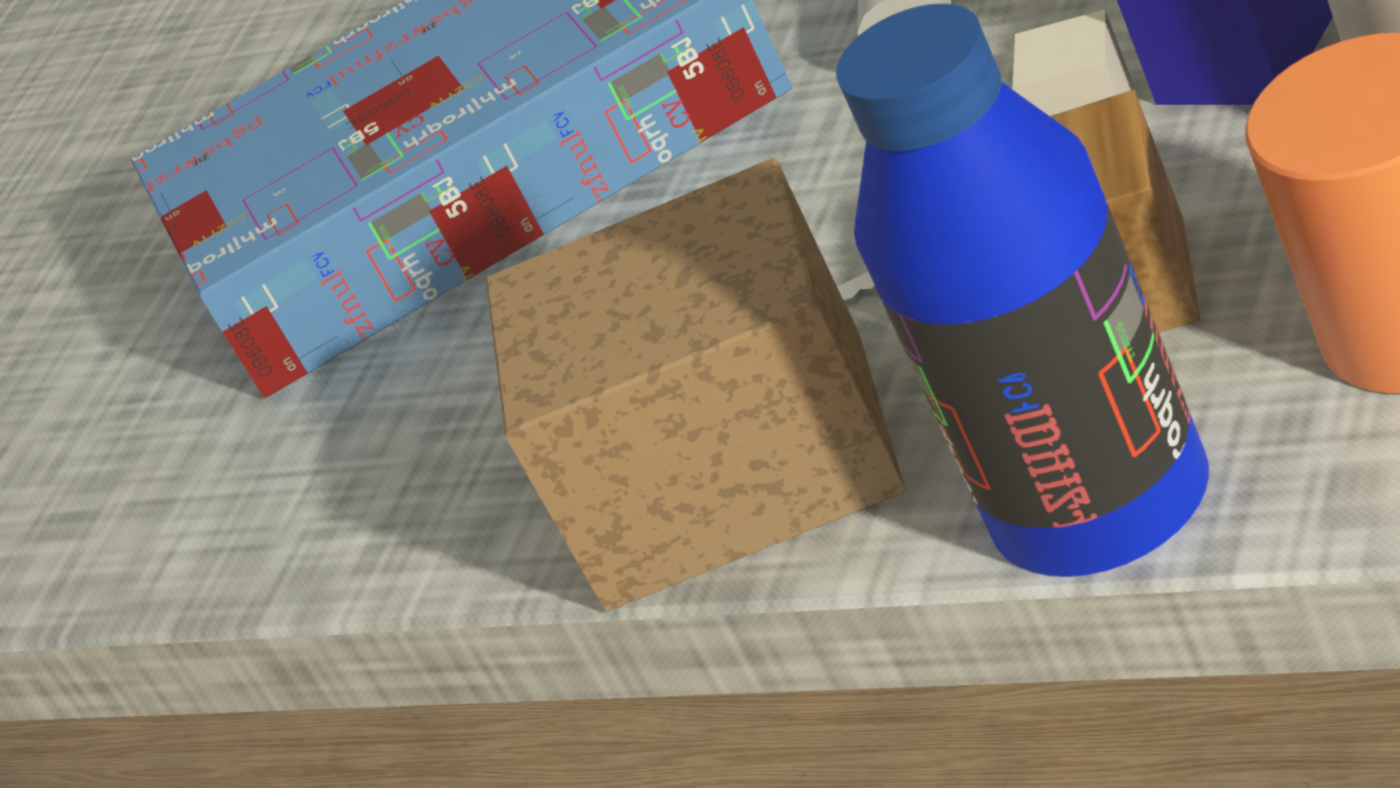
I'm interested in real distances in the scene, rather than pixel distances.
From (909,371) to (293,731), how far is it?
50.95 inches

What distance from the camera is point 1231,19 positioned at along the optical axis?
29.63 inches

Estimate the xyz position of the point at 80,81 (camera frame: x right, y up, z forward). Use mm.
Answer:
(-204, 103, 1031)

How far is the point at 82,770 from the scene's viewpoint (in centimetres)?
203.6

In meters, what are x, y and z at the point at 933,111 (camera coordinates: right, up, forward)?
(0.045, 0.055, 0.605)

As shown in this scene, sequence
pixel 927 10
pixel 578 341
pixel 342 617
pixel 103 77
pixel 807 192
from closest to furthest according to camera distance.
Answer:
1. pixel 927 10
2. pixel 578 341
3. pixel 342 617
4. pixel 807 192
5. pixel 103 77

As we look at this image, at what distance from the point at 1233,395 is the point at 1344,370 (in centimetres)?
2.7

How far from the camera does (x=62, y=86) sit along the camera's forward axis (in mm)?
1034

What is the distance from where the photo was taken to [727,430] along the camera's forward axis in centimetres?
69.3

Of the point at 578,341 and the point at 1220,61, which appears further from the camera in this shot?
the point at 1220,61

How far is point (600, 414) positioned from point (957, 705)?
110.6 centimetres

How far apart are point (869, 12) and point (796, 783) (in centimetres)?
99.7

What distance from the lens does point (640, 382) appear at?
682 mm

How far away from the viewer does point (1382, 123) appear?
64.1 centimetres

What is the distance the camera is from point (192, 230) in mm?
847

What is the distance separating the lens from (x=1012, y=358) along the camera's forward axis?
0.629m

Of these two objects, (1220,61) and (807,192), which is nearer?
(1220,61)
